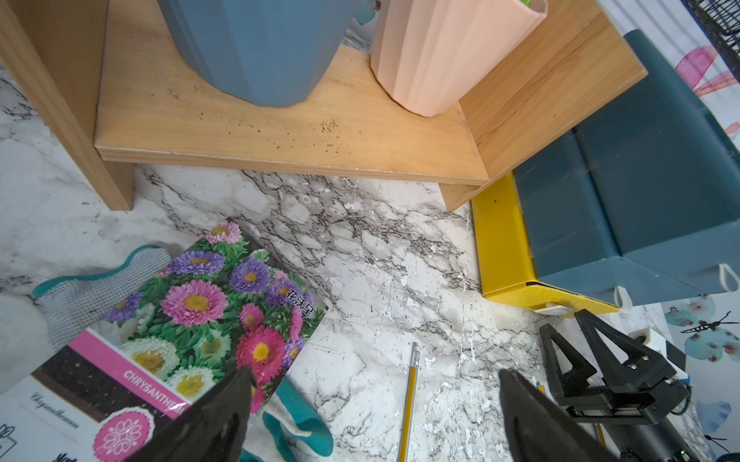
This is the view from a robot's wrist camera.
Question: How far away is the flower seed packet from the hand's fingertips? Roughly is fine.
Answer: approx. 14 cm

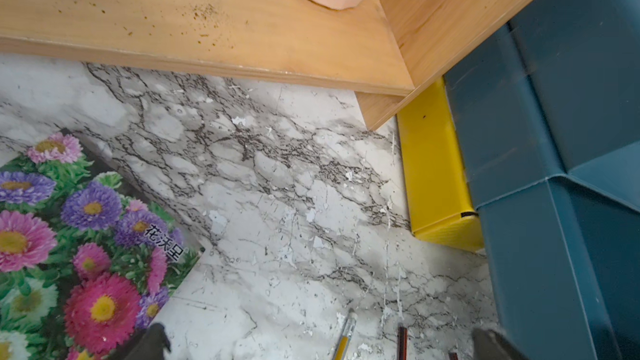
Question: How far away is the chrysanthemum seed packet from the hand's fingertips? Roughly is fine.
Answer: approx. 16 cm

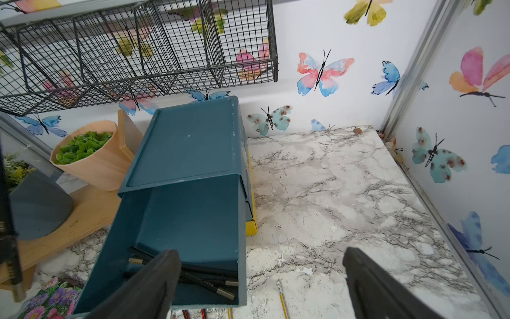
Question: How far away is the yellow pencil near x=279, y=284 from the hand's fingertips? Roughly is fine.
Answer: approx. 32 cm

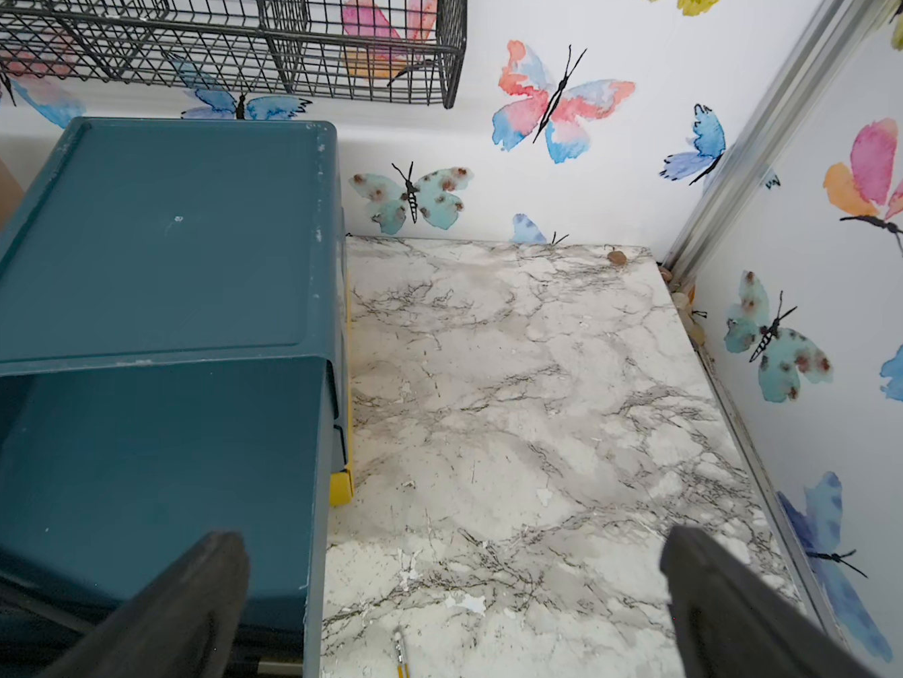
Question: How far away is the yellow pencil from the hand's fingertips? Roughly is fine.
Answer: approx. 31 cm

